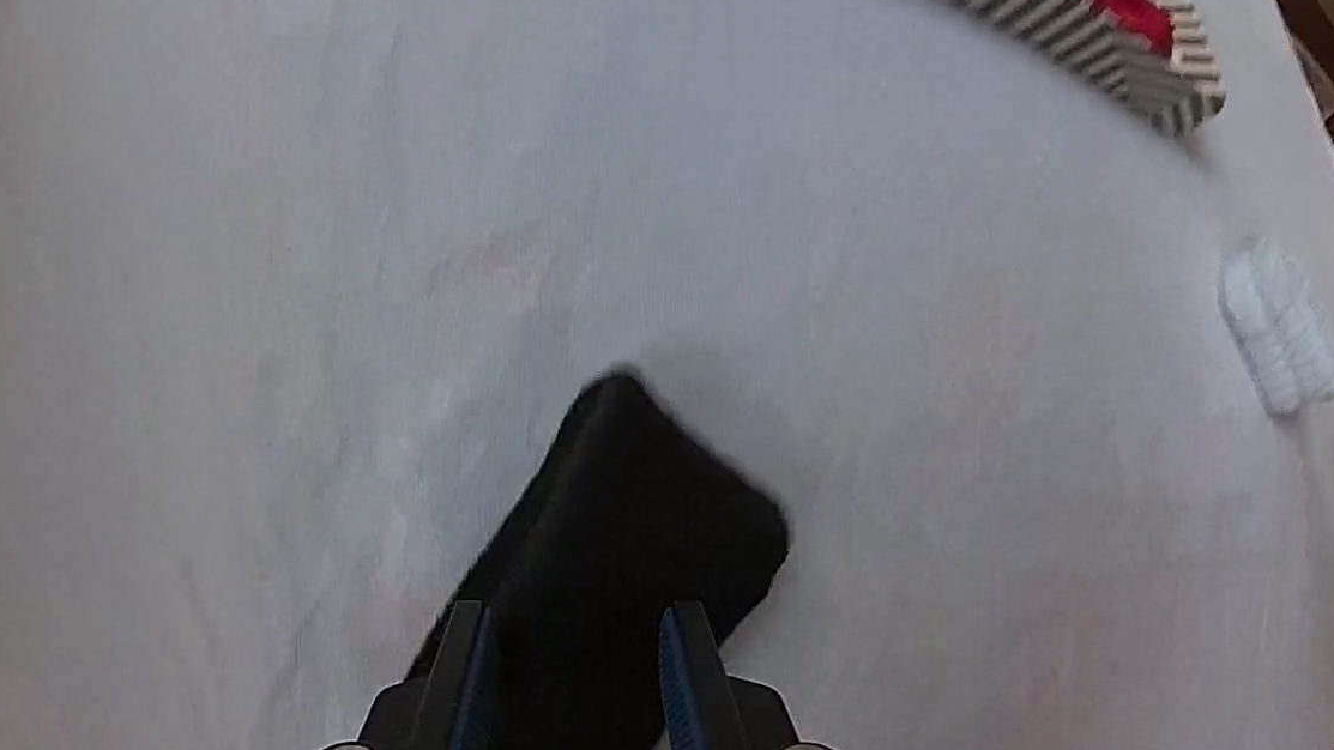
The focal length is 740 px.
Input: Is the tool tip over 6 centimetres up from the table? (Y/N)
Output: N
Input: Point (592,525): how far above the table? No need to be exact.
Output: approx. 2 centimetres
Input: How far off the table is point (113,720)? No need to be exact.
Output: approx. 0 centimetres
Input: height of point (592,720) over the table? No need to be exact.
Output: approx. 2 centimetres
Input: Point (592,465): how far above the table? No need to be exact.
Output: approx. 2 centimetres
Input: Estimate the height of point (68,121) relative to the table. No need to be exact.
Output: approx. 0 centimetres
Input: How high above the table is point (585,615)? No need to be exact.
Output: approx. 2 centimetres
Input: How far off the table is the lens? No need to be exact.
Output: approx. 16 centimetres
